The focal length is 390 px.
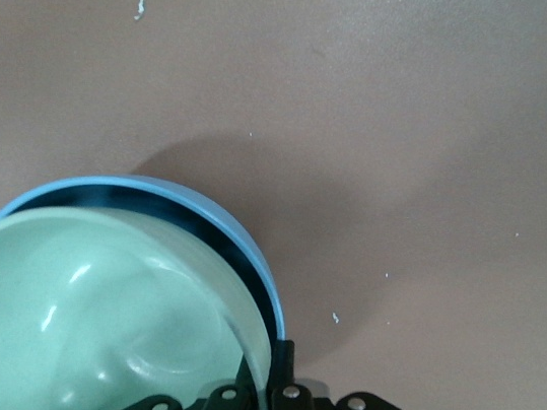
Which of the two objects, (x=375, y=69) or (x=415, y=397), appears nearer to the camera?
(x=375, y=69)

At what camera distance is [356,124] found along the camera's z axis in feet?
0.61

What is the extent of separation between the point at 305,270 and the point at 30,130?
152 mm

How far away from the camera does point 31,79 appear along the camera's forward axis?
193 mm

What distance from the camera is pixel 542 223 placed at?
188 mm

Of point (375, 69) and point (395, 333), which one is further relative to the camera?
point (395, 333)

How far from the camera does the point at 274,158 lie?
0.632ft

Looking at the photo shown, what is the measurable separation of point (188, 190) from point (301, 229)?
0.06 metres

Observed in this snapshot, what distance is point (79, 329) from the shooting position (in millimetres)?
197

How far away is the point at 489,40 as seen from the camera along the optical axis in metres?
0.17

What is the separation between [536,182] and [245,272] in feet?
0.49

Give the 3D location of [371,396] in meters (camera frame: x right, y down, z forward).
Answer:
(0.028, 0.054, 0.108)

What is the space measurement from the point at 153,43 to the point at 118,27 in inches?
0.68

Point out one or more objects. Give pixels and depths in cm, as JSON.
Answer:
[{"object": "blue bowl", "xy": [222, 221], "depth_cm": 18.1}, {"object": "green bowl", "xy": [91, 328], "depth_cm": 19.9}]

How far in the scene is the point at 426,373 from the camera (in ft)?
0.69

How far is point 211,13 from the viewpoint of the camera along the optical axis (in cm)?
18.1

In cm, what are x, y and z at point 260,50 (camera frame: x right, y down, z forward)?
(-0.6, -7.1, 18.3)
